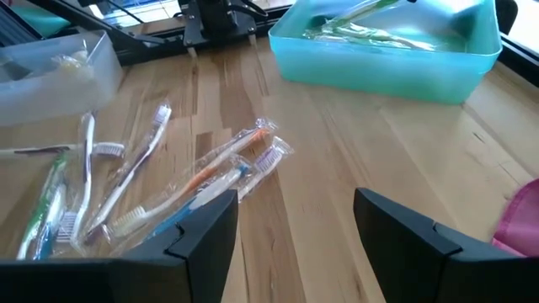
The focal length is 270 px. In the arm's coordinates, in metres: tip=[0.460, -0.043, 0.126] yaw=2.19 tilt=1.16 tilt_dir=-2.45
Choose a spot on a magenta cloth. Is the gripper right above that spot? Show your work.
Magenta cloth: pixel (515, 239)
Spot straight below the gripper: (317, 300)
Error right in the picture ≈ 0.156 m
Error up in the picture ≈ 0.038 m
Picture right, in the arm's axes = (cos(yaw), sin(yaw)) = (cos(2.19), sin(2.19)) = (-0.580, 0.814)
Picture up, in the arm's axes = (-sin(yaw), cos(yaw)) = (-0.814, -0.580)
Move = error right * picture right + error up * picture up = 0.156 * (-0.580, 0.814) + 0.038 * (-0.814, -0.580) = (-0.121, 0.105) m
Target = tip + move = (0.460, -0.043) + (-0.121, 0.105) = (0.339, 0.062) m
Distance to move = sqrt((-0.121)^2 + 0.105^2) = 0.160 m
Lined up (within 0.02 m)? 0.160 >= 0.02, so no
